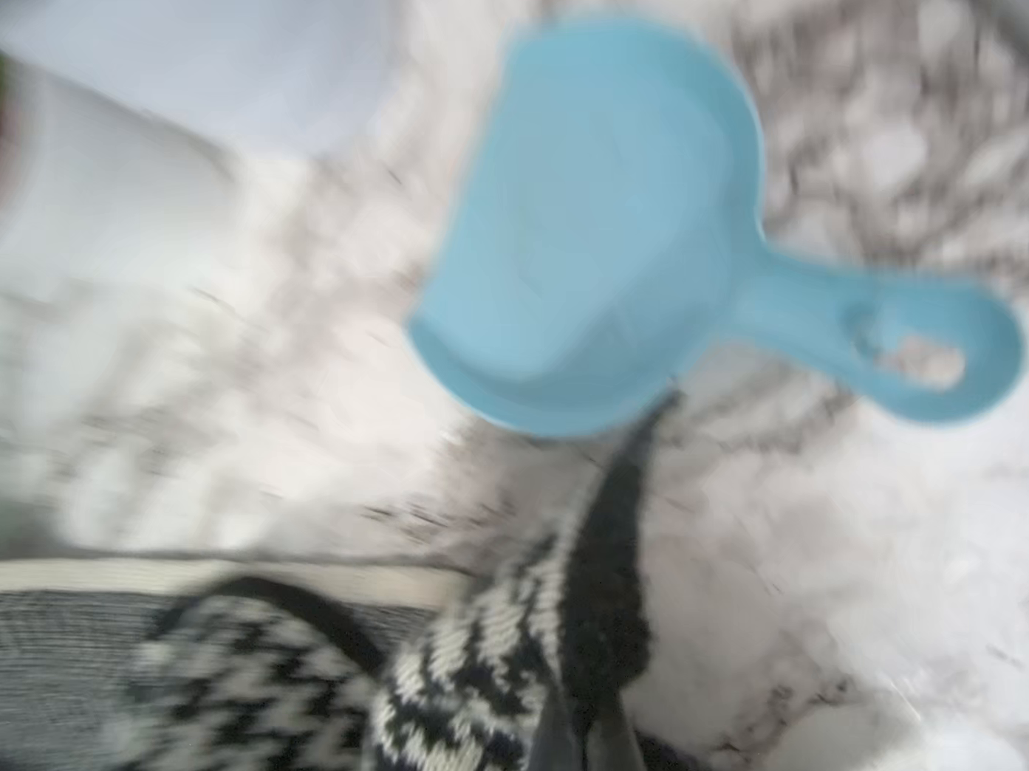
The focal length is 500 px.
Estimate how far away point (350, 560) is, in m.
0.236
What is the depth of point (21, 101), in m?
0.168
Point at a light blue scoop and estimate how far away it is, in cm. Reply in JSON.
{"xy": [607, 262], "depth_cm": 19.8}
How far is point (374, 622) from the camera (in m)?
0.227
